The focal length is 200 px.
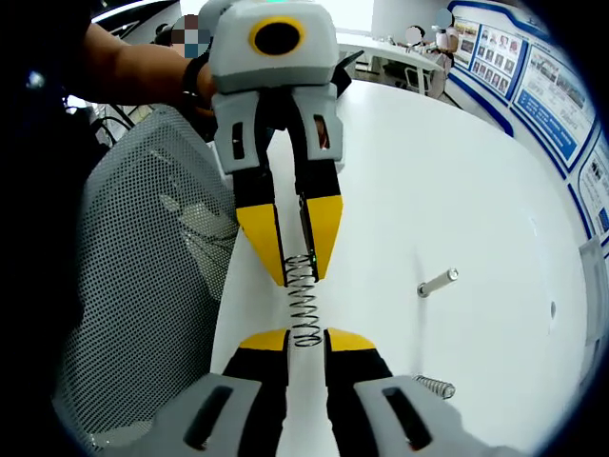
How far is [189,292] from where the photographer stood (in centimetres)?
18.5

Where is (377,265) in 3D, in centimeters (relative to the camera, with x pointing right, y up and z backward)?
(7.3, -3.2, -20.4)

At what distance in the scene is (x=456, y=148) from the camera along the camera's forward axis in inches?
12.57

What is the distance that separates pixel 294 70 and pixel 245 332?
0.216m

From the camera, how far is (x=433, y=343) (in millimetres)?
159

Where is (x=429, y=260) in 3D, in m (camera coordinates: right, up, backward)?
(0.142, -0.029, -0.204)

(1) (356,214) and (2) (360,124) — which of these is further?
(2) (360,124)

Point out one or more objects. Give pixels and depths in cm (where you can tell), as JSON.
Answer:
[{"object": "spring", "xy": [303, 303]}, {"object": "mesh chair", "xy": [143, 285]}, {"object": "white table", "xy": [458, 162], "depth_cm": 29.5}]

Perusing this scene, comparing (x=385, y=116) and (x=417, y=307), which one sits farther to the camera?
(x=385, y=116)

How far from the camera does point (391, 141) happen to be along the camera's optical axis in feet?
1.021

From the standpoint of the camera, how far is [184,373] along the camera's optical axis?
0.151m

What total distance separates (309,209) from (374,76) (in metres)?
3.653

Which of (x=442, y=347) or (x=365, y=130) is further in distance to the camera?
(x=365, y=130)

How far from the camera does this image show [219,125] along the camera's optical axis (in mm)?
101

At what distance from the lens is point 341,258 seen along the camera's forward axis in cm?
20.8

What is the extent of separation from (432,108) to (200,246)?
2.144ft

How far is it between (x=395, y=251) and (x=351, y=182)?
110mm

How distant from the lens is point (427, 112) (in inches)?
15.50
